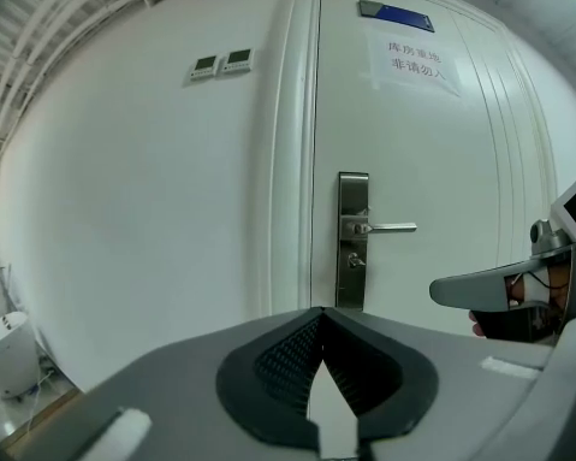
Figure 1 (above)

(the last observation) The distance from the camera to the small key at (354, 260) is 389 mm.
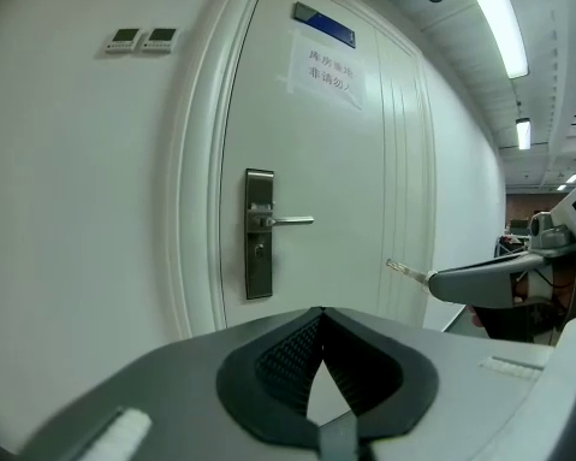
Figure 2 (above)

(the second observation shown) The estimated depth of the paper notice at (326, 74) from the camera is 476 mm.
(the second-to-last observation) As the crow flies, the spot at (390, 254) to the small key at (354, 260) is 91 mm.
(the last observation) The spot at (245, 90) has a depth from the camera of 406 mm.
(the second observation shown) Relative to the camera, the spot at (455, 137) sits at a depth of 869 mm.
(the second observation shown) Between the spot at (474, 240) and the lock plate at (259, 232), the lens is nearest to the lock plate at (259, 232).
